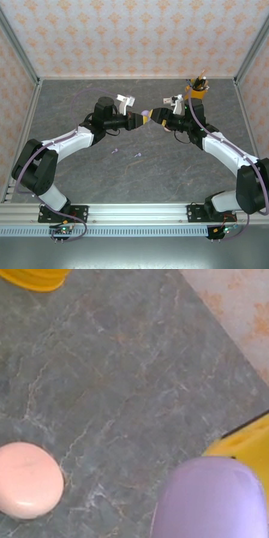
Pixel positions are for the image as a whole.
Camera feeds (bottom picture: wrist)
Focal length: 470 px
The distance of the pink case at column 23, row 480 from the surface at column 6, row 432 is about 2.0 inches.
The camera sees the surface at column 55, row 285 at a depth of 17.6 inches.
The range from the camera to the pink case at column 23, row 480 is 11.6 inches.
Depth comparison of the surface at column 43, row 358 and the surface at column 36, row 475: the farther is the surface at column 43, row 358.
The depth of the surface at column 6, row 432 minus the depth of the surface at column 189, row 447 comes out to -4.3 inches.
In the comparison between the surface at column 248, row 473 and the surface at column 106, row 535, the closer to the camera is the surface at column 248, row 473.
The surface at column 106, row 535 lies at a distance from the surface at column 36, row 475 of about 2.7 inches.
